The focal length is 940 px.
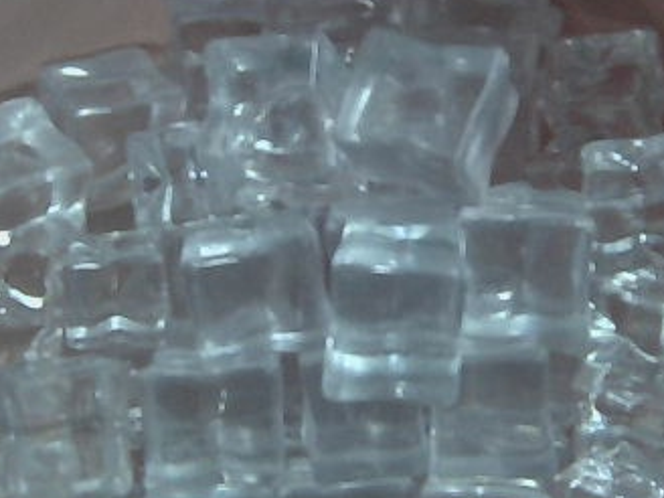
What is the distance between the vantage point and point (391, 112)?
151 mm

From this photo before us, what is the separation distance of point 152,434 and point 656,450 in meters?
0.094

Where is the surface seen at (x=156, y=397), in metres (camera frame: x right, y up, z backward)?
(-0.032, -0.027, -0.172)

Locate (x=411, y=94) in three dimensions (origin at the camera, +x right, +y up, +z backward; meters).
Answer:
(0.013, 0.025, -0.150)

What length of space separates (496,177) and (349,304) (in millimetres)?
35

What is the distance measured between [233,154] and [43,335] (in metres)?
0.053

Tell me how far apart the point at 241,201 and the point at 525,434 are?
0.066m

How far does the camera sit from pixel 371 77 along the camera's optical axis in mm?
151

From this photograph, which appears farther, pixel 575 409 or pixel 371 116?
pixel 575 409

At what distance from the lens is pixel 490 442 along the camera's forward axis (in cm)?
17.0

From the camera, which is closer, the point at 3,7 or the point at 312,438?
the point at 3,7

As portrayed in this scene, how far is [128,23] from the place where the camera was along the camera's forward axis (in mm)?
174

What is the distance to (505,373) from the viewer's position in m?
0.166

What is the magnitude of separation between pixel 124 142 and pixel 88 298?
0.030 metres

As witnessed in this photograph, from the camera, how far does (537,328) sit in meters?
0.164

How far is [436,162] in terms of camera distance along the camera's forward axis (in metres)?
0.153

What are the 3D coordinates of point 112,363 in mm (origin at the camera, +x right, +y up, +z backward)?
(-41, -21, -176)

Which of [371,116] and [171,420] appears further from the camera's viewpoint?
[171,420]

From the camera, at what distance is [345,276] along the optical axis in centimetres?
15.3

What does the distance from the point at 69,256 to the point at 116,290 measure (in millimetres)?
11

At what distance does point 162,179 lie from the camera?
0.170 meters
